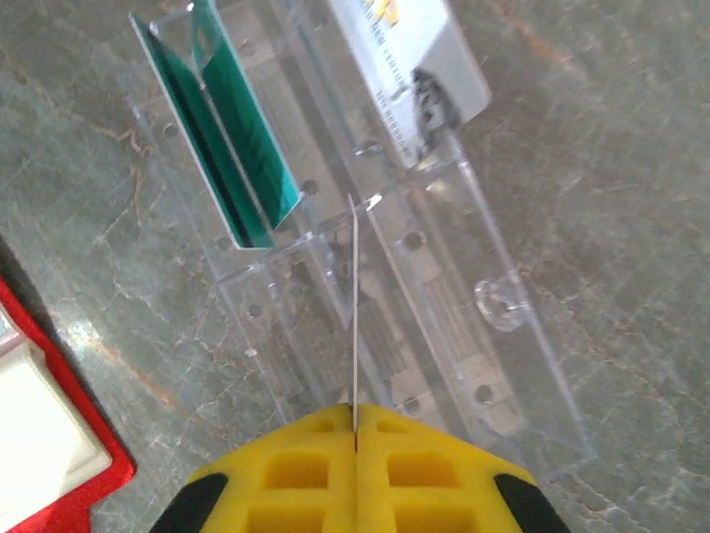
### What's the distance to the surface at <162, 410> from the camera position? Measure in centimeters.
21.4 cm

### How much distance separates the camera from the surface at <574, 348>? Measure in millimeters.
231 mm

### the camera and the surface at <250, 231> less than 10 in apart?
Yes

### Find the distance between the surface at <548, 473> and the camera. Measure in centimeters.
22.9 cm

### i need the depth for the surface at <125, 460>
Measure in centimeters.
21.0 cm

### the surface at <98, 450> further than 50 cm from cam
No

